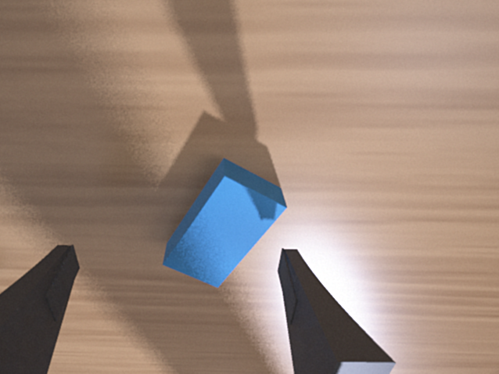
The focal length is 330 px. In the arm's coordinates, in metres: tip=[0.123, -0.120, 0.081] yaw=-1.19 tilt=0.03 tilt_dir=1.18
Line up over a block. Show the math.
Block: pixel (224, 224)
Going straight down, the gripper lands at: (184, 214)
Offset right in the picture ≈ 0.018 m
Offset up in the picture ≈ 0.007 m (measured in the arm's xy plane; from this camera angle, the point appears below the landing spot)
Picture right, in the arm's axes = (cos(yaw), sin(yaw)) = (cos(-1.19), sin(-1.19)) = (0.372, -0.928)
Picture up, in the arm's axes = (-sin(yaw), cos(yaw)) = (0.928, 0.372)
Move = offset right × picture right + offset up × picture up = 0.018 × (0.372, -0.928) + 0.007 × (0.928, 0.372) = (0.013, -0.014) m
Target = tip + move = (0.123, -0.120) + (0.013, -0.014) = (0.136, -0.134) m
Length of the move = √(0.013² + (-0.014)²) = 0.019 m
Lined up before moving (within 0.02 m)? 0.019 < 0.02, so yes
